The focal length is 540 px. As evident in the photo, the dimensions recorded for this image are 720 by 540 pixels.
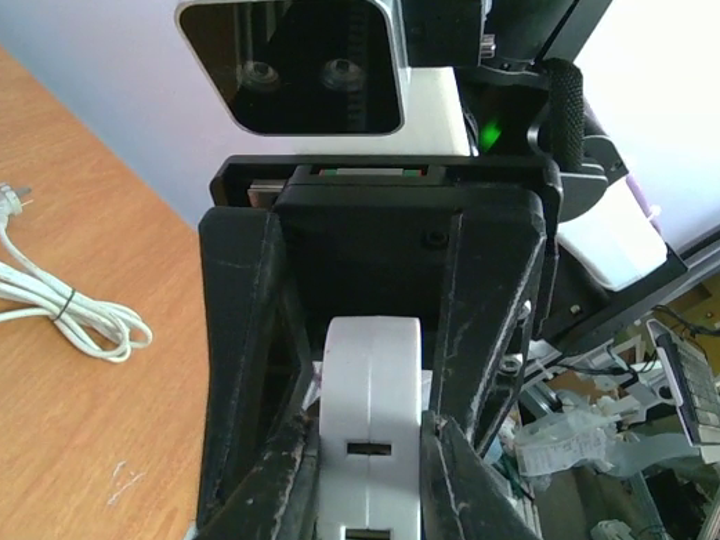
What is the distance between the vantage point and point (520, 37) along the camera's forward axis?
0.604 feet

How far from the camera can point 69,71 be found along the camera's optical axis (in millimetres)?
758

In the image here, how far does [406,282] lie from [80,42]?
0.777m

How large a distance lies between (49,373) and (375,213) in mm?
464

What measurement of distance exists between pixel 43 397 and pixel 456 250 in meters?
0.473

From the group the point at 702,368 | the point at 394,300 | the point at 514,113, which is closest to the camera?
the point at 394,300

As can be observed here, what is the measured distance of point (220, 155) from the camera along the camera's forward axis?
78.2 centimetres

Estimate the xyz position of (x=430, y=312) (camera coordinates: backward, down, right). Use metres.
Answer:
(-0.164, 0.013, 0.021)

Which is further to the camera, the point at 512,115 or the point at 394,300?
the point at 512,115

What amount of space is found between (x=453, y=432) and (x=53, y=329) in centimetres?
53.4

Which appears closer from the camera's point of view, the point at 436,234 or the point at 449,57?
the point at 449,57

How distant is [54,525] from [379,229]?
0.422 m

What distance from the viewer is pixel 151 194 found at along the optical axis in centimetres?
75.3

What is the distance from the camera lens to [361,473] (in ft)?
0.280

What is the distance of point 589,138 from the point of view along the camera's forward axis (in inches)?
9.39

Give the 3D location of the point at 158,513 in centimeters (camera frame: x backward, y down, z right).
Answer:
(-49.0, 21.8, -18.1)

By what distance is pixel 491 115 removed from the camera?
0.226 metres

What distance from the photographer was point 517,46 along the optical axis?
0.186 meters

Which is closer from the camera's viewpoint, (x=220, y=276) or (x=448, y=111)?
(x=220, y=276)

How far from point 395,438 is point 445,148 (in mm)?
106

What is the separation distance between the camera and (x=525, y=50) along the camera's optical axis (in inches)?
7.46

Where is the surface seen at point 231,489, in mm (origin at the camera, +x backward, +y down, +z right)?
(-111, 45, -26)

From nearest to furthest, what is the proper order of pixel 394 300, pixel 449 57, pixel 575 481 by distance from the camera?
pixel 449 57 → pixel 394 300 → pixel 575 481
